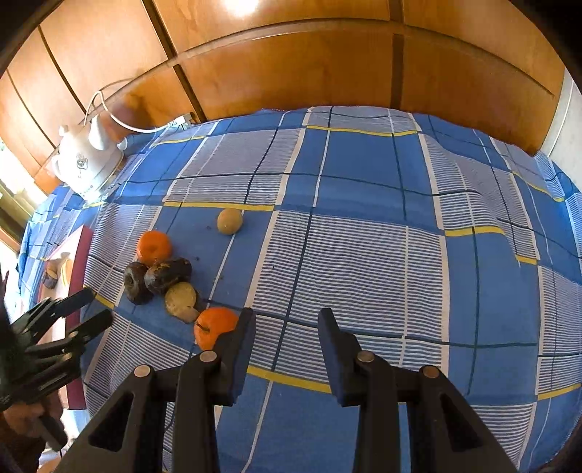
Depth-wise, how much farther is the spot at pixel (176, 209) than the spot at pixel (452, 267)?
Answer:
4.0 inches.
Could you estimate how far the spot at pixel (314, 88) is from the camera?
Answer:
12.1 inches.
I'm checking: the spot at pixel (123, 163) further than 31 inches from the camera? Answer yes or no.
Answer:
No.
From the camera, how far is the spot at pixel (359, 202)?
Answer:
8.5 inches.
Along the viewing direction, how far away is the spot at pixel (292, 377)?
Answer:
6.0 inches.
In the actual world, the spot at pixel (123, 163) is how far from the spot at pixel (381, 132)?
Answer:
20.9 inches.
how far is it the spot at pixel (314, 88) to the spot at pixel (359, 202)
Answer:
9.9 inches.
Range to the spot at pixel (381, 132)?
Answer:
10.3 inches.
